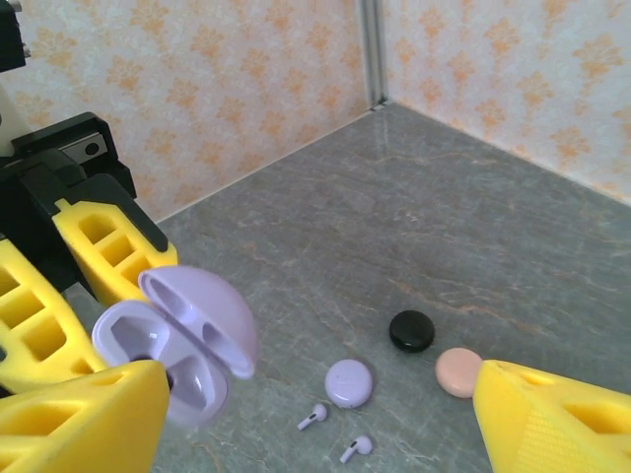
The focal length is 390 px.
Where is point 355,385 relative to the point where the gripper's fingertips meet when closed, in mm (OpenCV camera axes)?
(36, 119, 294)

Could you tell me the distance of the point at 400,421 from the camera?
0.373 m

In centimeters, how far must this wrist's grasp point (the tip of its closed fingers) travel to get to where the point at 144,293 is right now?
6.8

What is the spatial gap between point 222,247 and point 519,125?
0.516 m

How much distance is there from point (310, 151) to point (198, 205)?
0.235m

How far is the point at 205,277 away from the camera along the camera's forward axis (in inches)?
4.85

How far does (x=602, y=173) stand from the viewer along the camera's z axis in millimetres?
543

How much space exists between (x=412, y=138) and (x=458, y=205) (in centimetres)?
20.3

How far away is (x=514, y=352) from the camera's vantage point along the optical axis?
15.70 inches

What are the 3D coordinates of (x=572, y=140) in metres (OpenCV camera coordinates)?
(0.370, -0.136, 0.558)

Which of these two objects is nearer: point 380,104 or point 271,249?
point 271,249

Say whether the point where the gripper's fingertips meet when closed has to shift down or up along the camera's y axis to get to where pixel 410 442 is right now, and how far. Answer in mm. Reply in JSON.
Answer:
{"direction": "down", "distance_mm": 161}

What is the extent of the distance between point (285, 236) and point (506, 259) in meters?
0.308

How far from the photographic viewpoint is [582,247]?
47.5cm

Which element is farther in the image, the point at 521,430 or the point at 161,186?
the point at 161,186

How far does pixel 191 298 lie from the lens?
11.9 centimetres

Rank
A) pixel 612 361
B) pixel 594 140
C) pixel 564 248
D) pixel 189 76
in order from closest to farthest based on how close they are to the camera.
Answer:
pixel 612 361
pixel 564 248
pixel 594 140
pixel 189 76

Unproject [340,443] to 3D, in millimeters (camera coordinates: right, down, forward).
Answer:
(20, 203, 369)

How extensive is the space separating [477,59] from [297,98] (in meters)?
0.348

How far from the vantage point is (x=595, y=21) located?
1.525ft

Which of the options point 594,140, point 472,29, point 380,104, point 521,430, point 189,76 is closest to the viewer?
point 521,430

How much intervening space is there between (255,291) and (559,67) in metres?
0.518

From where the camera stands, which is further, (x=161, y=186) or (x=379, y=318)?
(x=161, y=186)

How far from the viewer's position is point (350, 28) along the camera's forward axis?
2.551ft

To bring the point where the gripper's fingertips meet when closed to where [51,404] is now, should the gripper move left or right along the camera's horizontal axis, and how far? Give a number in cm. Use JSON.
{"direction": "left", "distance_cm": 5.0}

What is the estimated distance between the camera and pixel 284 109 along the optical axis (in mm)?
793

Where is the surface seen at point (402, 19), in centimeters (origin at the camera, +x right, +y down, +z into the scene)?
(15.9, -40.8, 72.9)
